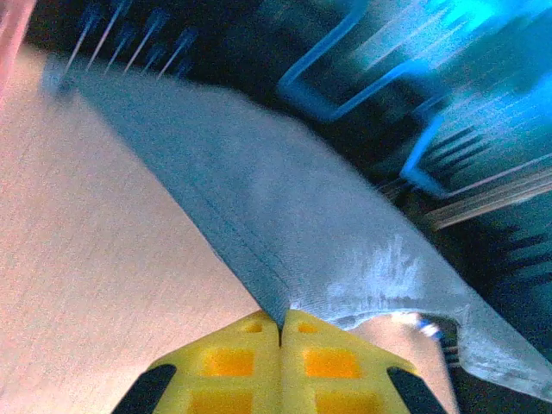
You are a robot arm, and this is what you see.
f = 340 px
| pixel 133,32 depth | 38.1cm |
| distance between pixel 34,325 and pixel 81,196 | 13.7cm |
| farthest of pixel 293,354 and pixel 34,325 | pixel 34,325 |
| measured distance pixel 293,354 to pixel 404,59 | 48.5cm |
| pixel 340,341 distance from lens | 7.2cm |
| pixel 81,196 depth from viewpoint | 36.6cm |
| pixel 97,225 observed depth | 36.6cm |
